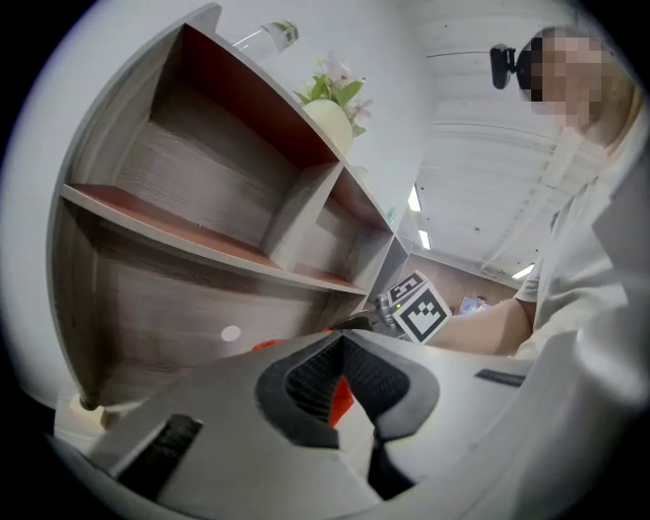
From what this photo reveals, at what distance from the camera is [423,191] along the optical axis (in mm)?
2311

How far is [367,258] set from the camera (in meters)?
0.49

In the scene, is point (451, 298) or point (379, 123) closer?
point (379, 123)

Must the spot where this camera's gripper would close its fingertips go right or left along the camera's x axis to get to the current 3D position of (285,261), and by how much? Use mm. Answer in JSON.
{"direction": "left", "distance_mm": 77}

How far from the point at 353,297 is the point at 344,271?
0.312 ft

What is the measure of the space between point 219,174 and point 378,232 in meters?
0.45

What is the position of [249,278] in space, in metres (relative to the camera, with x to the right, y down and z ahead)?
(-0.177, 0.049, 0.312)

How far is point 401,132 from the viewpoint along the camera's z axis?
564mm

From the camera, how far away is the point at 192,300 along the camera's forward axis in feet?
0.76

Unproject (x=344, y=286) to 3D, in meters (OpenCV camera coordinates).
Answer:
(0.035, 0.073, 0.360)

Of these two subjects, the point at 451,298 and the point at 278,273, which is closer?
the point at 278,273

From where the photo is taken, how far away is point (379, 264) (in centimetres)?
46.2

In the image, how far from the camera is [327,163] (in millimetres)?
251

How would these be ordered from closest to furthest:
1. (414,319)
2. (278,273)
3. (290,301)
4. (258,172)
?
1. (414,319)
2. (278,273)
3. (258,172)
4. (290,301)

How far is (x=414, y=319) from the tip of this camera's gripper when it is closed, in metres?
0.11

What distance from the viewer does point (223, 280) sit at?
0.27 m

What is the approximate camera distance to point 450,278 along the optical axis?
3.85 m

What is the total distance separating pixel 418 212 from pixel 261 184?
3415 millimetres

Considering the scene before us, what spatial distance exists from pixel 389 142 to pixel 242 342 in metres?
0.85

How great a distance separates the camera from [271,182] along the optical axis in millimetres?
283

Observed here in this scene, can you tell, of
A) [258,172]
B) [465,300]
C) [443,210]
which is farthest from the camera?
[465,300]

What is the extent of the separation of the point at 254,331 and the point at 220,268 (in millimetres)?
202

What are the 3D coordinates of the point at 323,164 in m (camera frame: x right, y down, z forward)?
(-0.012, -0.171, 0.258)

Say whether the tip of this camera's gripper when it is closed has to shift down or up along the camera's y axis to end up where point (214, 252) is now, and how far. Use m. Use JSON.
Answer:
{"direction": "up", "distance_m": 0.058}

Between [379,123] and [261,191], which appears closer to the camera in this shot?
[261,191]

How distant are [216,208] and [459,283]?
5.37 m

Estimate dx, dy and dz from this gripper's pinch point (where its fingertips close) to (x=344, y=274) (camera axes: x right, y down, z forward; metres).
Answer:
(0.042, 0.010, 0.411)
